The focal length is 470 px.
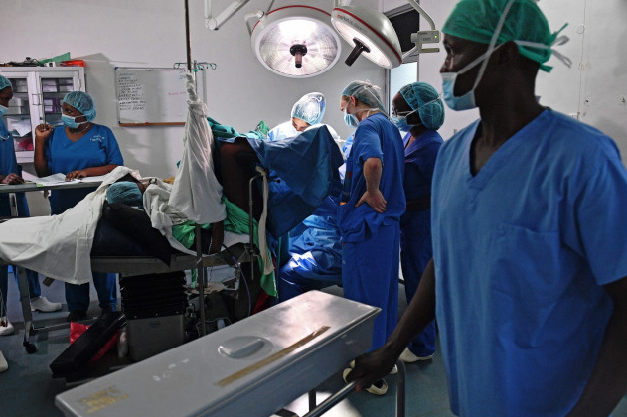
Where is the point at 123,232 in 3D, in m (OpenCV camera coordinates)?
(-0.88, 0.11, 2.20)

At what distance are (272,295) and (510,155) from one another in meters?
1.71

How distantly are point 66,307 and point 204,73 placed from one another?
2.63 meters

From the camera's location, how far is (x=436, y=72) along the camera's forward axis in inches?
173

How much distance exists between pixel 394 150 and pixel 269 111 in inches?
127

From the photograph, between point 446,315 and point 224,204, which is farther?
point 224,204

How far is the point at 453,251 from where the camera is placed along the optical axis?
875 mm

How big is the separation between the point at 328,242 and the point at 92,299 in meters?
2.00

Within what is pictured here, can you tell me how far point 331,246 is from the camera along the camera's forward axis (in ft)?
9.46

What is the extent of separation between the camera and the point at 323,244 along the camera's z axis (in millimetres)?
2915

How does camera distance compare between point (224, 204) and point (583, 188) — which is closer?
point (583, 188)

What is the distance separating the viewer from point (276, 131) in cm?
399

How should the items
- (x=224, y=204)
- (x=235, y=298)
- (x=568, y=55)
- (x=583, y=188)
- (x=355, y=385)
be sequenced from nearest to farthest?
(x=583, y=188)
(x=355, y=385)
(x=224, y=204)
(x=235, y=298)
(x=568, y=55)

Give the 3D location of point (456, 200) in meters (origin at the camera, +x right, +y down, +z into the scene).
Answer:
(0.26, -0.02, 0.87)

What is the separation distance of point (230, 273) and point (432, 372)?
224 cm

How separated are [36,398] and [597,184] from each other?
8.39 feet

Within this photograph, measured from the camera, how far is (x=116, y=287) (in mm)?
3628

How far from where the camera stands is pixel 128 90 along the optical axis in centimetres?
472

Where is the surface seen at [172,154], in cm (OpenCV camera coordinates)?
(-148, -57, 496)

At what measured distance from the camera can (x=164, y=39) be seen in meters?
4.76

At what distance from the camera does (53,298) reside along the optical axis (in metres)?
3.74

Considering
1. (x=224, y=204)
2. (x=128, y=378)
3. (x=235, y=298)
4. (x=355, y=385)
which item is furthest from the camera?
(x=235, y=298)

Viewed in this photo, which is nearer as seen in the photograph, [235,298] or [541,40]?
[541,40]
